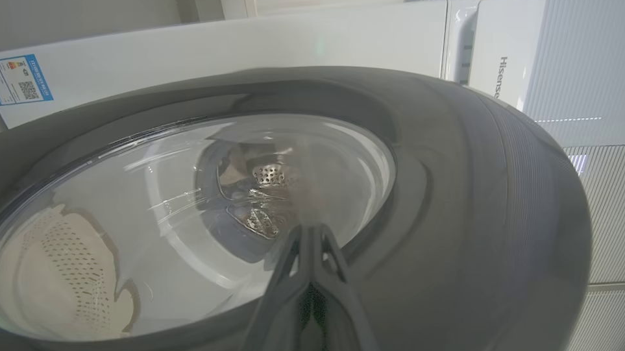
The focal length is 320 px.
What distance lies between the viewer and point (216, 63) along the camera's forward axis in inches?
17.34

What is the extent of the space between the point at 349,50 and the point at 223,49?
167 mm

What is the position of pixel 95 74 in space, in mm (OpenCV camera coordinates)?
(-302, -140, 451)

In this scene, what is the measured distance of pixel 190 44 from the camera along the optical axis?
0.43m

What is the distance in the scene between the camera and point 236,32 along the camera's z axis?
0.43 metres

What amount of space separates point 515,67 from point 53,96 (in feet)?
2.12

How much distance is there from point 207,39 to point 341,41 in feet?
0.58

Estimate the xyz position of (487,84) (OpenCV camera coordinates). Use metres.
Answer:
(0.237, -0.124, 0.429)

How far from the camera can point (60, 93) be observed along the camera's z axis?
0.46 m

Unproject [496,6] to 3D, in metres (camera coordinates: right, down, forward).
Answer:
(0.226, -0.207, 0.392)

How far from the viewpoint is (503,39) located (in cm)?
40.8

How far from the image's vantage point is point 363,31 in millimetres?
410

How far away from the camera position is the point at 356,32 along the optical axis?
1.355 ft

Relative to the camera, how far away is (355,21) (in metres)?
0.41

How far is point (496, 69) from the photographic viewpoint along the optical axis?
0.42 m
